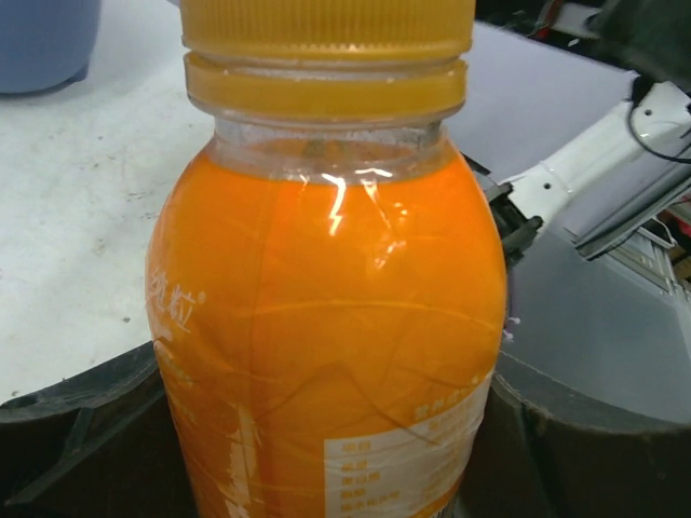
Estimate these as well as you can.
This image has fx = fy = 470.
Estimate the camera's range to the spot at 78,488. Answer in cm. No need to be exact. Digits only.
7

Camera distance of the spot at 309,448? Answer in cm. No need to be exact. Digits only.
7

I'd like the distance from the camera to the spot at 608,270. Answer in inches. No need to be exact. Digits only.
32

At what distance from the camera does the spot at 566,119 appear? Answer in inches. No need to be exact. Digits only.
28

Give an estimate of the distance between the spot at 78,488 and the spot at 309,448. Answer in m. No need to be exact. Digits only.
0.03

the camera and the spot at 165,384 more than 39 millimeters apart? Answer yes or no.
Yes.

